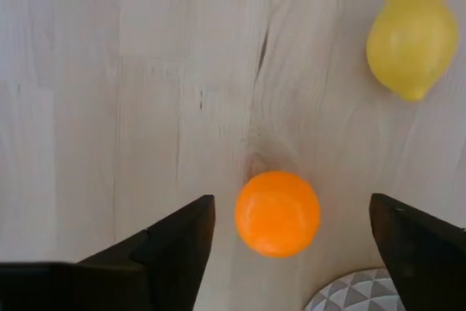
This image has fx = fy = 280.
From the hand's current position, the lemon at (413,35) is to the right.
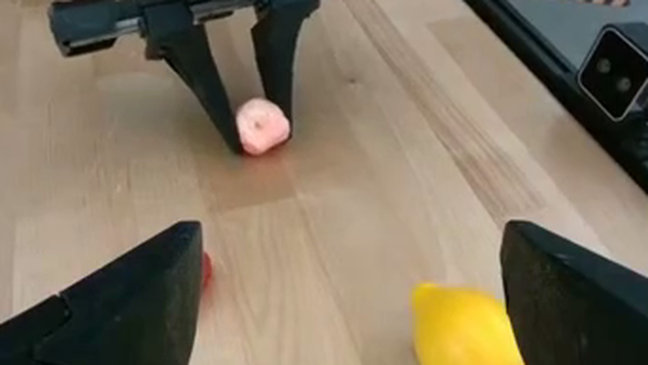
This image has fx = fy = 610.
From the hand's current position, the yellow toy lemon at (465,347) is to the right.
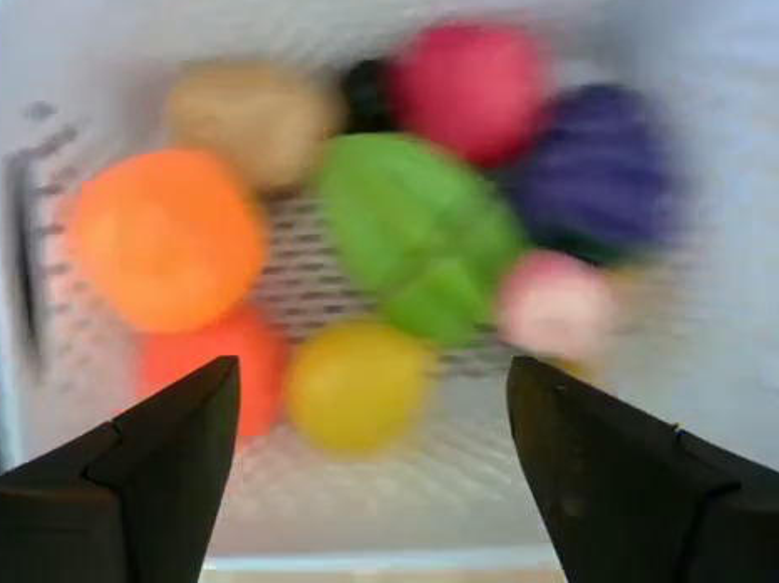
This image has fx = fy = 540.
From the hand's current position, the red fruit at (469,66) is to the right.
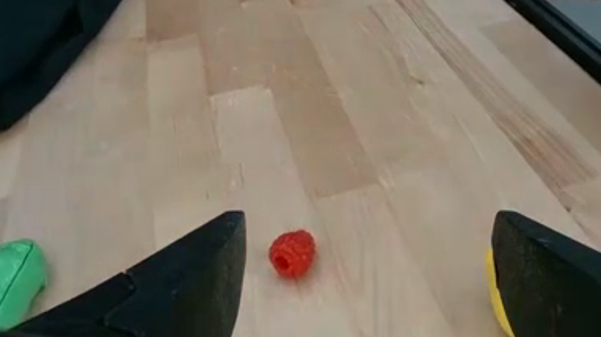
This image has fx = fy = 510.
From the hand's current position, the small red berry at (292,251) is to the left.
